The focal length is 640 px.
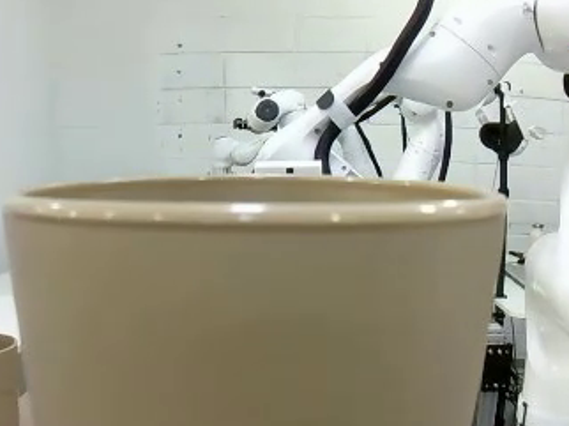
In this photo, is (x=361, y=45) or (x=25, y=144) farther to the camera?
(x=361, y=45)

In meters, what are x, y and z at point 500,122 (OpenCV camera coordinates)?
(0.722, -0.308, 2.053)

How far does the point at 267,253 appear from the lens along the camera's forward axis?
0.07m

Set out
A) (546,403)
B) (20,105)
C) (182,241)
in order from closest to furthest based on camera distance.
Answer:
(182,241), (546,403), (20,105)

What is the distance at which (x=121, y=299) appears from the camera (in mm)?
70

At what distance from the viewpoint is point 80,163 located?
142.84 inches

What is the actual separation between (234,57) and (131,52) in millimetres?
591

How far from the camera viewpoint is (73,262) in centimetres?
7.1

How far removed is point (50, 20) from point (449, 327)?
3859 millimetres

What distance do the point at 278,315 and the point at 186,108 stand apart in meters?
3.64

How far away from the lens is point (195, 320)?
0.226 feet

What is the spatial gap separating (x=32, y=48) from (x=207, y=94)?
1011mm

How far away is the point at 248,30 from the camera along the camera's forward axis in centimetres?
356.1

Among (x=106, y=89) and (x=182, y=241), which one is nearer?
(x=182, y=241)

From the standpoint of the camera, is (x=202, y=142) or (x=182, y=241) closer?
(x=182, y=241)

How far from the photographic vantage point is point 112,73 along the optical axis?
11.756 ft

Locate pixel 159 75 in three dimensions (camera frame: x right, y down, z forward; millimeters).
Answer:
(-695, -800, 3591)

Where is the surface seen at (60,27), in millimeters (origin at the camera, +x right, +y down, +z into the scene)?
(-1280, -1126, 3540)

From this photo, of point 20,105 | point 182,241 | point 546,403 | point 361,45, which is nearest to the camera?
point 182,241

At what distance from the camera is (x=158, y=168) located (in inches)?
143.66

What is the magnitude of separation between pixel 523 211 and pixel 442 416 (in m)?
3.44

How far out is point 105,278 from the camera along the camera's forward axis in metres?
0.07

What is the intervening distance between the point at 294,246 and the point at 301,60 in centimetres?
361.6
